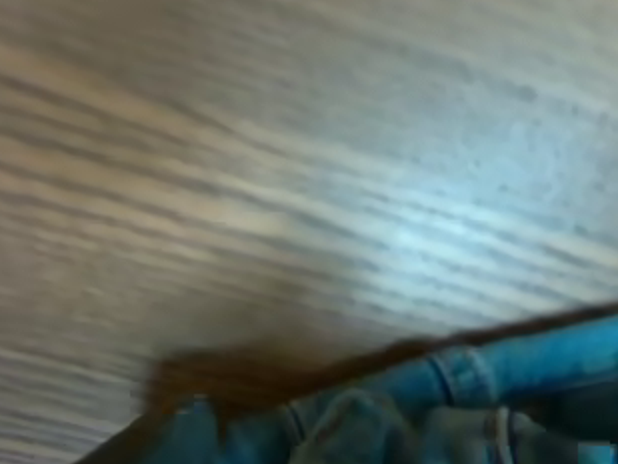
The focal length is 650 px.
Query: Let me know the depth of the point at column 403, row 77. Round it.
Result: 19 centimeters
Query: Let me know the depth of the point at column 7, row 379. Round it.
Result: 18 centimeters
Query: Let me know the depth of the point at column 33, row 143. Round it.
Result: 18 centimeters
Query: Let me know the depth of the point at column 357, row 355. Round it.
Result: 19 centimeters
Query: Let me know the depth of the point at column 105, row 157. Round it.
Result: 18 centimeters
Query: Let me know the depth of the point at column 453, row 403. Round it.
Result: 18 centimeters
